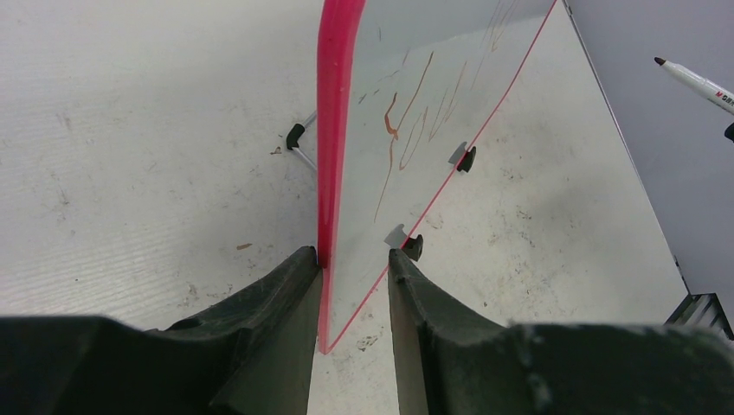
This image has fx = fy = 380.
Input: If you measured straight from the spot at pixel (650, 278) to the spot at pixel (240, 269) with a ruler, what would you get? Measure in inches.
Output: 26.2 inches
Input: I wonder if the spot at pixel (262, 307) is further away from the camera than the spot at pixel (240, 269).
Output: no
Input: Depth of the spot at pixel (290, 361) from the viewer? Measure in inches.
Output: 3.7 inches
Input: What is the distance between the camera and the spot at pixel (627, 278)? Measure in inches.
Output: 23.0 inches
